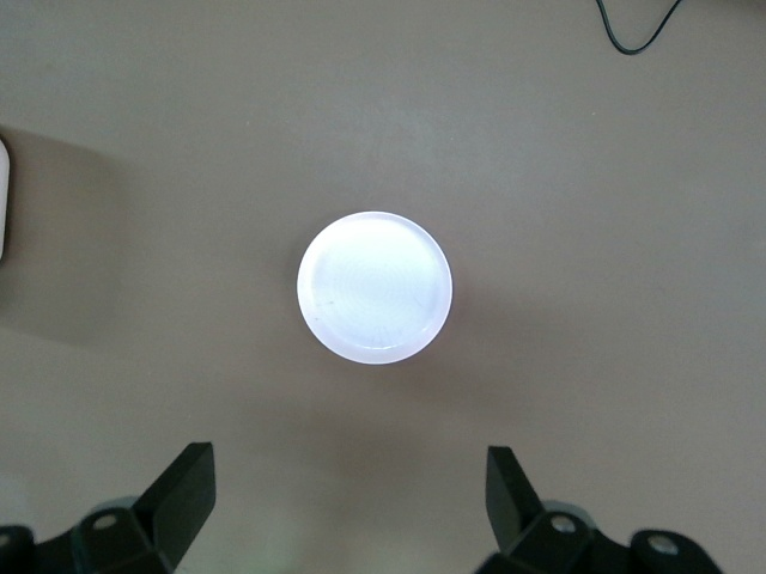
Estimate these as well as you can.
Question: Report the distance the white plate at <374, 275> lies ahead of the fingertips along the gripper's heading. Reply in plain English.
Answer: The forward distance from the fingertips along the approach axis to the white plate at <374, 275> is 402 millimeters.

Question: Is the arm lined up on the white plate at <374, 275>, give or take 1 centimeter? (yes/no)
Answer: No

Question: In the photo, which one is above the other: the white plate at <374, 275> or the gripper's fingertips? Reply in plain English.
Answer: In the photo, the white plate at <374, 275> is above the gripper's fingertips.

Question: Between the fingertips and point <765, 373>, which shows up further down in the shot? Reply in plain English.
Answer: In the shot, the fingertips appear further down.

